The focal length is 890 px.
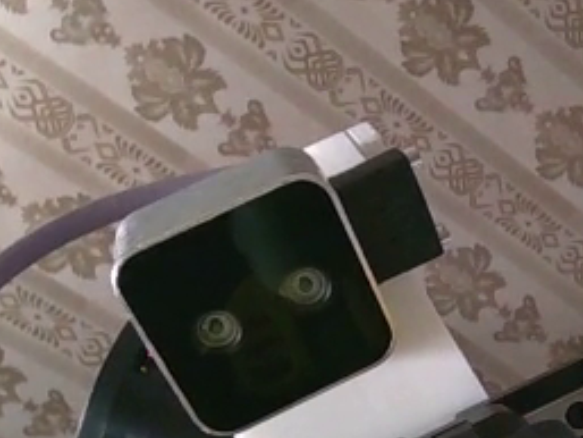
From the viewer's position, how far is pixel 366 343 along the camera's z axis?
16.8 cm

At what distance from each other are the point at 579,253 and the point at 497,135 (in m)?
0.12

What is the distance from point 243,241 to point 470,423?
56 mm

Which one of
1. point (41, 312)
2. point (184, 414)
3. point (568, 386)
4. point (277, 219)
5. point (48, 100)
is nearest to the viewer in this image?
point (277, 219)

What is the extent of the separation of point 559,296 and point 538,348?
0.163 ft

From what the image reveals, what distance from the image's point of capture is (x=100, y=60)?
668 millimetres

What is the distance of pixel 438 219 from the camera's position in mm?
700

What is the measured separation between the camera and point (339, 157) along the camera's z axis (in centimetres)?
18.9

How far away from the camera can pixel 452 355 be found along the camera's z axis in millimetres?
189

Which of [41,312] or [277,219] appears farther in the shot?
[41,312]

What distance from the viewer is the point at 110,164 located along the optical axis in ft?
2.26

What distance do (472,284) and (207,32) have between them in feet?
0.92

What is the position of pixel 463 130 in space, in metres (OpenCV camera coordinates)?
(0.133, -0.068, 0.681)

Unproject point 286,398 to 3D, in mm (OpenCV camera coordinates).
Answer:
(-1, 34, 170)

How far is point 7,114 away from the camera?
26.67 inches

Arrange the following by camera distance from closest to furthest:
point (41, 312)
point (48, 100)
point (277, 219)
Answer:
point (277, 219), point (48, 100), point (41, 312)

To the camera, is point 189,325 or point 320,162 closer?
point 189,325

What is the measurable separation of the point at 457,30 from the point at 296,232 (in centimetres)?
53.5

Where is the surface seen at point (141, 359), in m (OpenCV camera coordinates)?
(-0.041, 0.039, 0.253)

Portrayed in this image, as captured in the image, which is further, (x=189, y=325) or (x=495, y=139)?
(x=495, y=139)

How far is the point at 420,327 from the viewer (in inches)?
7.33

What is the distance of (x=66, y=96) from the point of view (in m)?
0.67

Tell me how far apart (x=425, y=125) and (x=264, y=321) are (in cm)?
53.4
